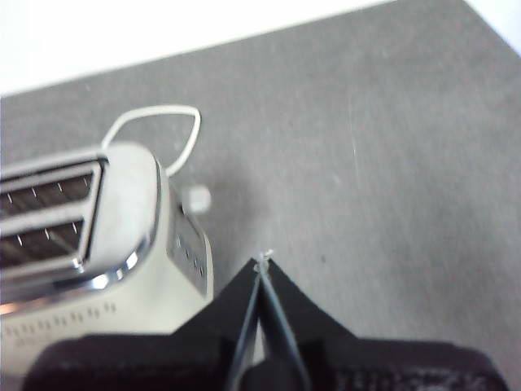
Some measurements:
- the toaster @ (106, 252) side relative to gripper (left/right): left
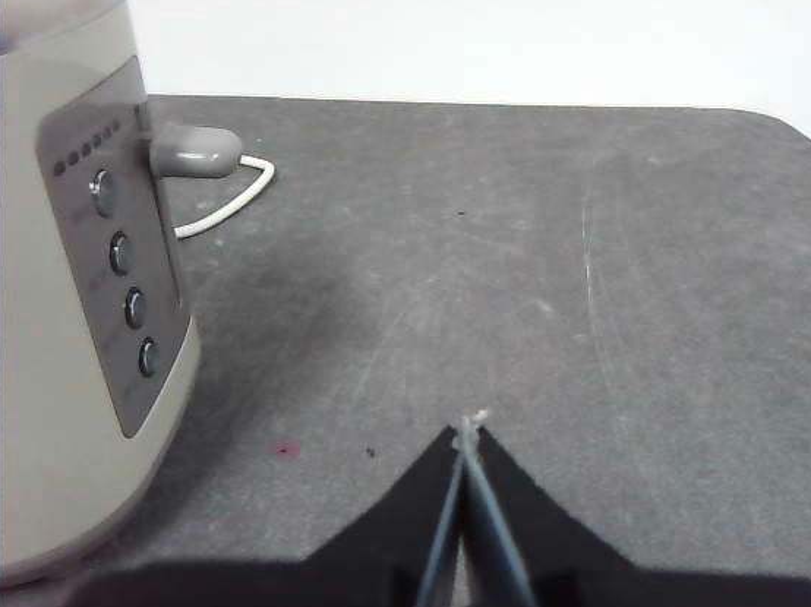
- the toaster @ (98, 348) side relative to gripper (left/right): left
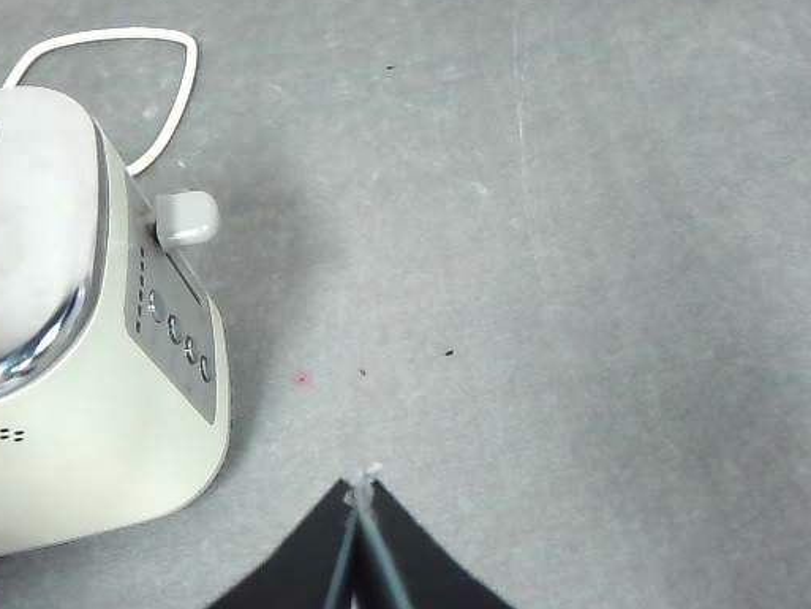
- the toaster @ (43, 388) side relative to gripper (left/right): left
